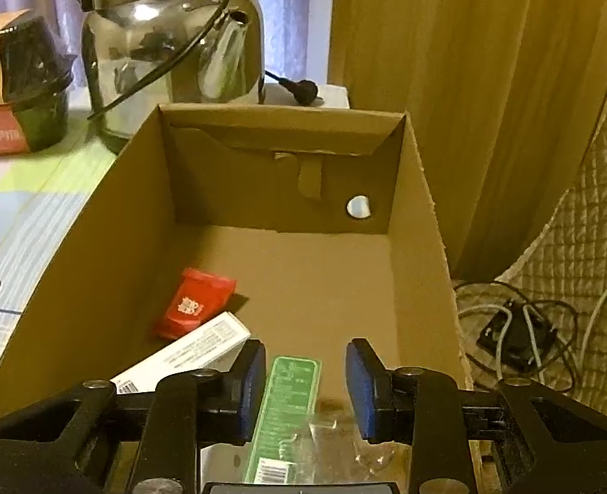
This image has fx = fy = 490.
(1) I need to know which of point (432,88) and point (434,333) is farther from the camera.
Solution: I think point (432,88).
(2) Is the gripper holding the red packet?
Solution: No, it isn't.
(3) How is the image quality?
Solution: Fairly clear, slightly grainy, with warm lighting.
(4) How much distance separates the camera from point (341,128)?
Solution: I'd say 15.3 in.
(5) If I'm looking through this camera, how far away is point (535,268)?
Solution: Its depth is about 32.1 in.
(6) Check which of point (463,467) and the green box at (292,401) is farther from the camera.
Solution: The green box at (292,401), it's more distant.
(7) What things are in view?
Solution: An open cardboard box holding a red packet, a white box, a green package and clear plastic, with a shiny kettle, a dark container and cables around it.
